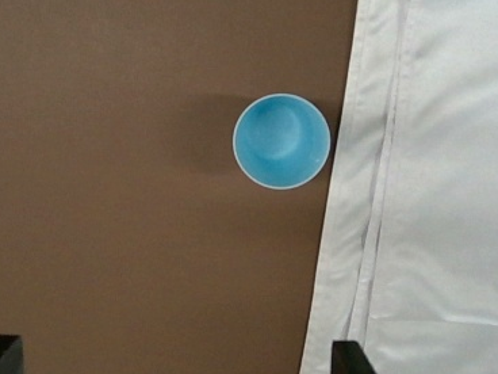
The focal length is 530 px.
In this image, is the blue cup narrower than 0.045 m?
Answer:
no
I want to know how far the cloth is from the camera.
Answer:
0.508 m
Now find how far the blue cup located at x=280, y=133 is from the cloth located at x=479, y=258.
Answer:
0.230 m
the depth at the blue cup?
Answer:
0.496 m
